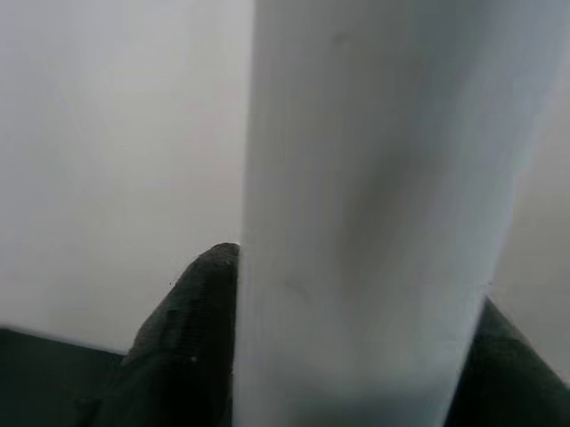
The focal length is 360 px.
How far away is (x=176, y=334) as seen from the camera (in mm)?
63

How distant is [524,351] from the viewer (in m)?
0.068

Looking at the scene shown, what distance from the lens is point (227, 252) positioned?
9.6cm
